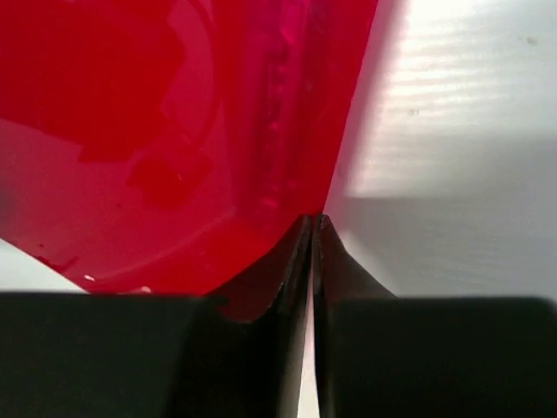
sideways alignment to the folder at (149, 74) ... 6.7 cm left.
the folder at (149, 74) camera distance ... 16.8 cm.
